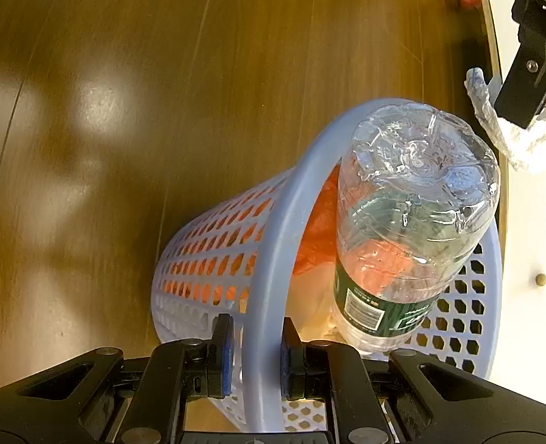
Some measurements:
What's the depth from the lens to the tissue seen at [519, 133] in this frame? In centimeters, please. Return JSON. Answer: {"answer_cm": 14.7}
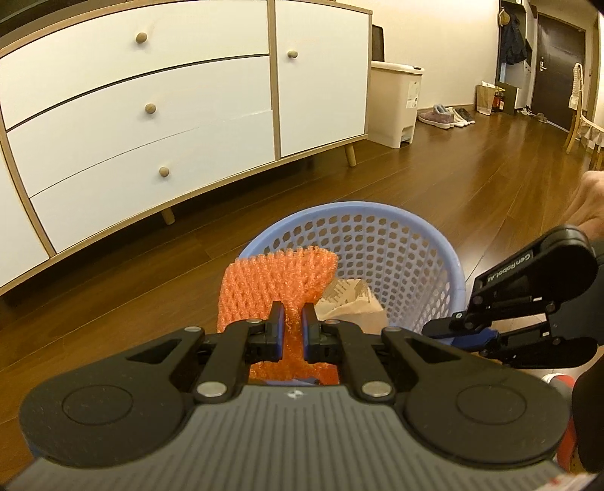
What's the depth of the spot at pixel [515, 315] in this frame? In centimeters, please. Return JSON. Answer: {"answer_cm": 13.4}
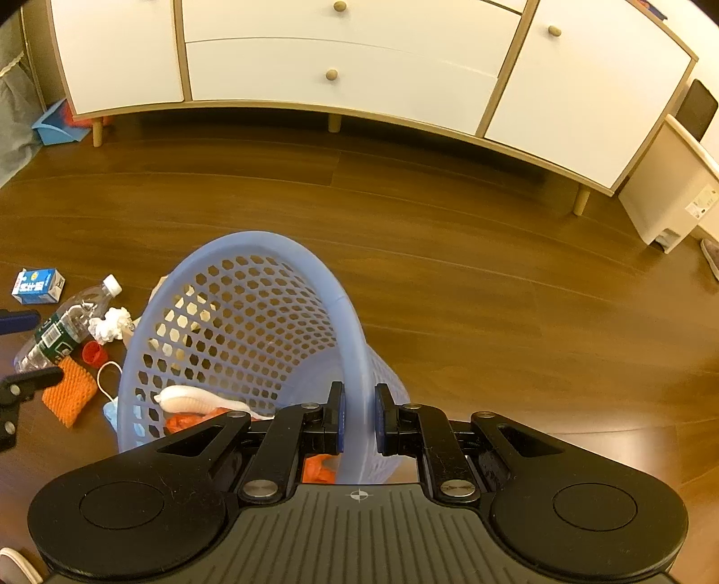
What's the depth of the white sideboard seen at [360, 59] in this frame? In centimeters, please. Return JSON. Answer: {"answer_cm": 47.8}
